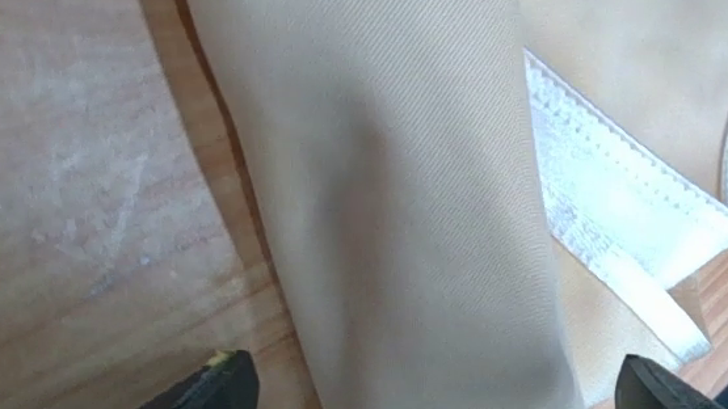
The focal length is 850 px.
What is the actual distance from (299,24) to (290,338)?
0.058 meters

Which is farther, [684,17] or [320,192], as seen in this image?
[684,17]

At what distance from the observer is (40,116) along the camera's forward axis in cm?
13.5

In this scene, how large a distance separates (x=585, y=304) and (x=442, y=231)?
0.240 feet

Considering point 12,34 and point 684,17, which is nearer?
point 12,34

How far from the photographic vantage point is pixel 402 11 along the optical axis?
0.459 feet

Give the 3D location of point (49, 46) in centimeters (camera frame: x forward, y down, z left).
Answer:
(13.6, -2.4, 4.7)

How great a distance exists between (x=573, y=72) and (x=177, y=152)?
0.099 meters

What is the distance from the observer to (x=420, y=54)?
0.464 ft

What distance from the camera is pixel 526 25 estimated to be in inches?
7.51

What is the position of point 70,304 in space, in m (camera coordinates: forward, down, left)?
(0.139, 0.016, 0.046)

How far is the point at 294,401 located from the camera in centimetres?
16.3

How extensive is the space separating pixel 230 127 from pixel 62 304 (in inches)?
1.61

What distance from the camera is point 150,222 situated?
0.145 meters

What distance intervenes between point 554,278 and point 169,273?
7.0cm

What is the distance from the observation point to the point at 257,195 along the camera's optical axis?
0.152m

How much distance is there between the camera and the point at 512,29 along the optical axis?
5.93 inches

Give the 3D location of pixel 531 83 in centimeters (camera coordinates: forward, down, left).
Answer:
(18.8, -2.7, -3.7)

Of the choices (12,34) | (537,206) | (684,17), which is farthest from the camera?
(684,17)

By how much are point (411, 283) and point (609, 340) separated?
84mm

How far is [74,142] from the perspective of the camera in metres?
0.138

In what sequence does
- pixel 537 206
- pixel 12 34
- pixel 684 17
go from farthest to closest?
pixel 684 17
pixel 537 206
pixel 12 34

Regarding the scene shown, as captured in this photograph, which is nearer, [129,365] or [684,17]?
[129,365]
